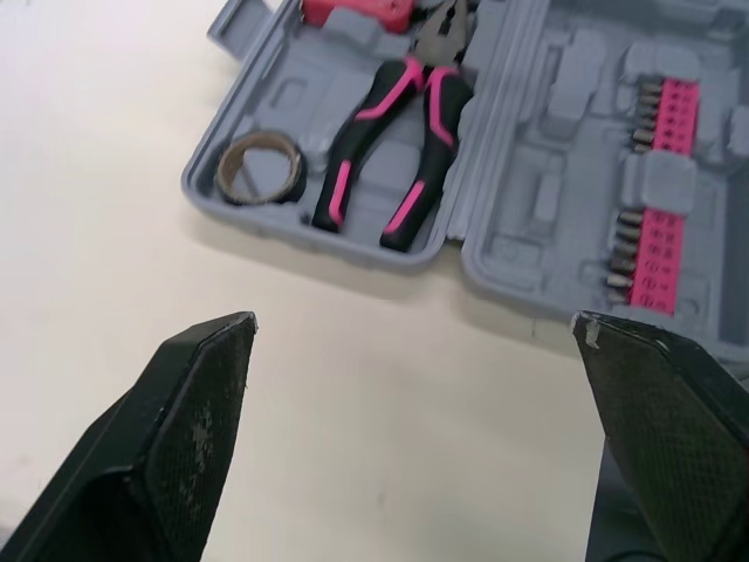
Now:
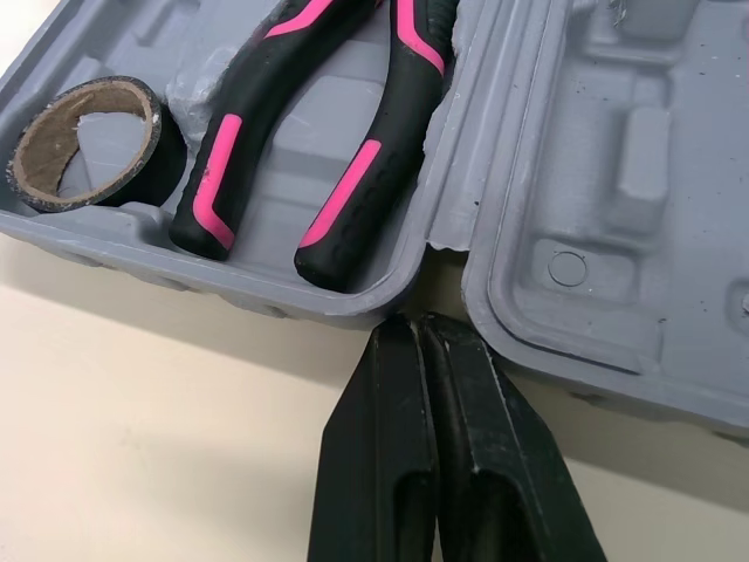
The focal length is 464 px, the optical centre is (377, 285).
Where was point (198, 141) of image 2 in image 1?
[319, 171]
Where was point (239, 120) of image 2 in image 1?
[350, 163]
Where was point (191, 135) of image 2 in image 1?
[314, 168]
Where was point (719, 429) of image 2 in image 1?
[562, 314]
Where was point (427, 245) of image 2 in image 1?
[446, 235]
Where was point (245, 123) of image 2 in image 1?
[352, 165]
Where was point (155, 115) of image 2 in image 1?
[297, 156]
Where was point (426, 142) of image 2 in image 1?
[445, 185]
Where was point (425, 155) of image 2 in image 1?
[444, 191]
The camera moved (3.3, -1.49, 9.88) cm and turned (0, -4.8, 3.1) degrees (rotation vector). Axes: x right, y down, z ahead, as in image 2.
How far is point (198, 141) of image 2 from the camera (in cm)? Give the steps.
Same point in image 1: (319, 171)
Lens distortion: small
Corrected for the turn = (319, 171) rotated by (0, 4.8, -3.1) degrees = (352, 174)
Disparity in x = 352 - 198 = 154 px
Pixels from centre = 352 - 377 = -25 px
Depth = (focal length · move right - pixels from centre · move ahead) / disparity = (464 · 3.3 - (-25) · 9.88) / 154 = (1531.2 - (-247)) / 154 = 1778.2 / 154 = 11.5 cm
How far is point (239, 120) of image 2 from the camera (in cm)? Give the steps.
Same point in image 1: (350, 163)
Lens distortion: small
Corrected for the turn = (350, 163) rotated by (0, 4.8, -3.1) degrees = (382, 164)
Disparity in x = 382 - 239 = 143 px
Pixels from centre = 382 - 377 = 5 px
Depth = (focal length · move right - pixels from centre · move ahead) / disparity = (464 · 3.3 - 5 · 9.88) / 143 = (1531.2 - 49.4) / 143 = 1481.8 / 143 = 10.4 cm
